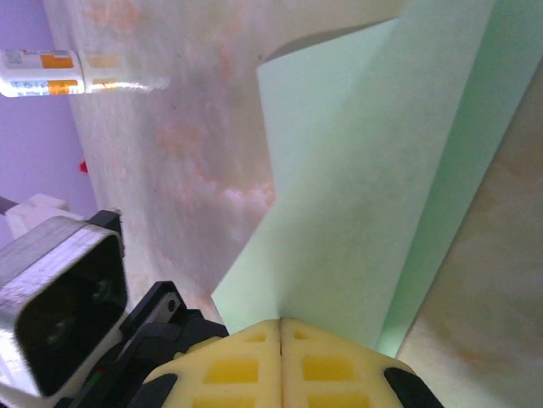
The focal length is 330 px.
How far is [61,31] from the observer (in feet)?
1.50

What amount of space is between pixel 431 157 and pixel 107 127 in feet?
1.20

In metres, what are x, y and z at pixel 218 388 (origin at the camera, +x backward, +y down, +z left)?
(-0.059, 0.033, 0.010)

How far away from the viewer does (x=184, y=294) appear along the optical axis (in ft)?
0.89

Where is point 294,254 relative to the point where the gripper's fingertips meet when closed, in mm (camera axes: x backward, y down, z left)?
(-26, -19, -6)

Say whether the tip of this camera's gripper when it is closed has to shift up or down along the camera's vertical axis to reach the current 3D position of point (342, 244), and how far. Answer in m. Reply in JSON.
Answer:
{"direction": "up", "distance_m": 0.025}

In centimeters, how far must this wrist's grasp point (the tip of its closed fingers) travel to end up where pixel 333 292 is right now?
2.4

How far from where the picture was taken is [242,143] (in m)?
0.14

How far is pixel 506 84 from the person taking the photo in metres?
0.06

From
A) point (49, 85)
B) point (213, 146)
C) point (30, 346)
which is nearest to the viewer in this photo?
point (30, 346)

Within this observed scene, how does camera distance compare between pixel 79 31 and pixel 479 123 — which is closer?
pixel 479 123

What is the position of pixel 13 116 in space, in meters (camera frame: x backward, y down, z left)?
(-0.580, -0.155, 0.463)

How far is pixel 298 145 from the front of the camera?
0.11 metres

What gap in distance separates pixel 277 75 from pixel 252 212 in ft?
0.20

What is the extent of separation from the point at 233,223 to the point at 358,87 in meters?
0.10

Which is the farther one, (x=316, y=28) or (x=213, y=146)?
(x=213, y=146)

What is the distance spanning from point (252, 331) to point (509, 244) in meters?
0.06

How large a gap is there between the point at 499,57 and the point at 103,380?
0.16 metres

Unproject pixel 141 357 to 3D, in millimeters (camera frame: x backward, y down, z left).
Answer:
(-134, 62, 54)

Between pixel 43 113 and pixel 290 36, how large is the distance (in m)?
0.67

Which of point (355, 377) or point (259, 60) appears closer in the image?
point (355, 377)

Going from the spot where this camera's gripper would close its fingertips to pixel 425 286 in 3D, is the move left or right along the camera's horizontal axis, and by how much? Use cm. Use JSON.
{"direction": "right", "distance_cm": 3.7}

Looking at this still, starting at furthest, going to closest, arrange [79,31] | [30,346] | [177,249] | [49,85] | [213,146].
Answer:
1. [49,85]
2. [79,31]
3. [177,249]
4. [213,146]
5. [30,346]

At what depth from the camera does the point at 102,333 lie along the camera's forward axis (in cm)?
12.5

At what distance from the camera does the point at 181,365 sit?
0.07 metres

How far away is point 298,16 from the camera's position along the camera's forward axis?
9.8 centimetres

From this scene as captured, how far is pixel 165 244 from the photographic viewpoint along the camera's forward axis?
10.99 inches
